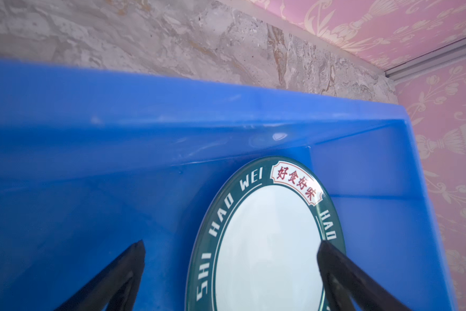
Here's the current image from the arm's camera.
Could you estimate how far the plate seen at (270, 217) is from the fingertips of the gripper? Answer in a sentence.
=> I estimate 3 in.
